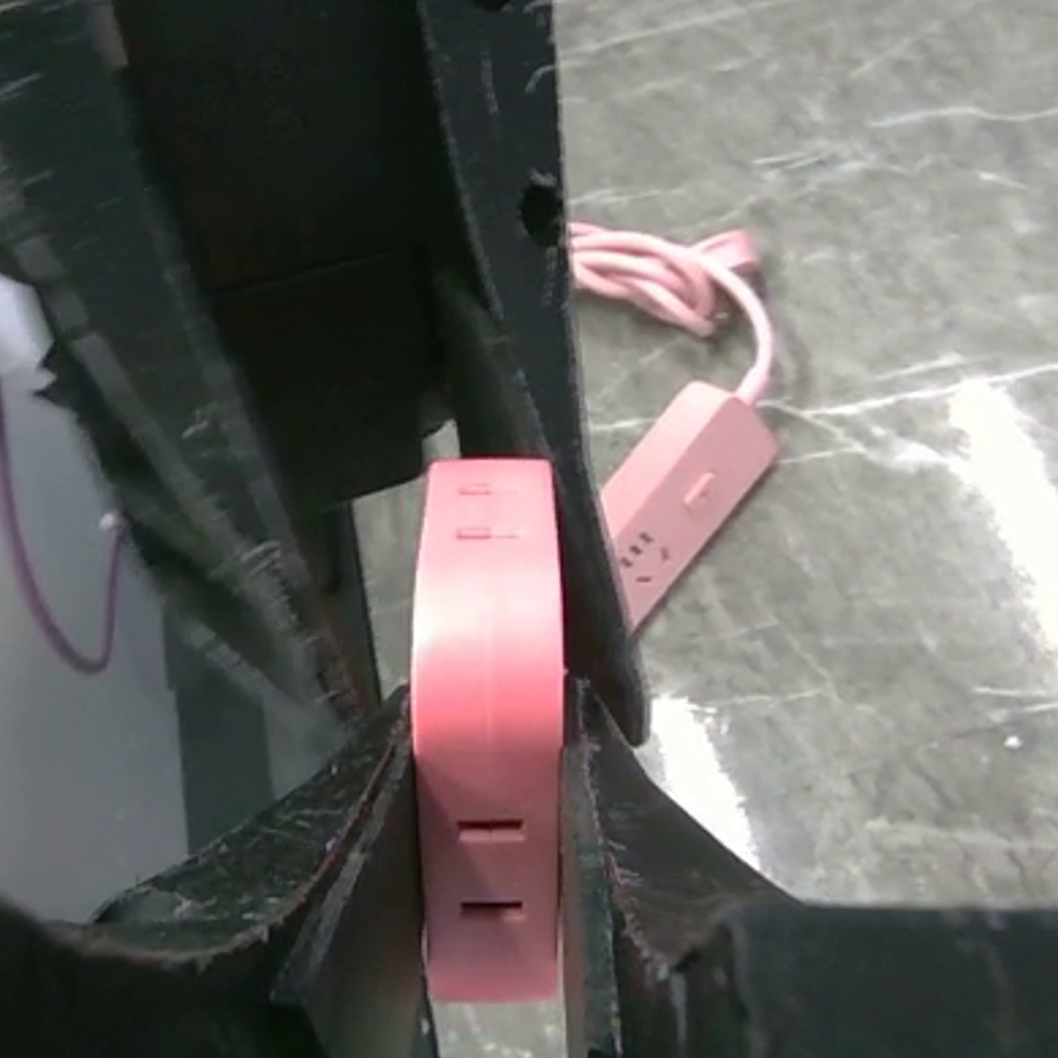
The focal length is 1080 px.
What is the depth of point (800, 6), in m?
0.537
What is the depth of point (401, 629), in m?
0.522
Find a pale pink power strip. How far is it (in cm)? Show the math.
Position in the image: (488, 596)
Opposite edges: (414, 730), (561, 730)
Size in pixels = 561 - 414 = 147 px
Real size: about 1.6 cm
Distance from the camera = focal length * real size / size in pixels = 1080 * 1.6 / 147 = 11.8 cm
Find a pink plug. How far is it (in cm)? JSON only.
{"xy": [711, 447], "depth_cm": 43.6}
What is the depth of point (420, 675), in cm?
11.4
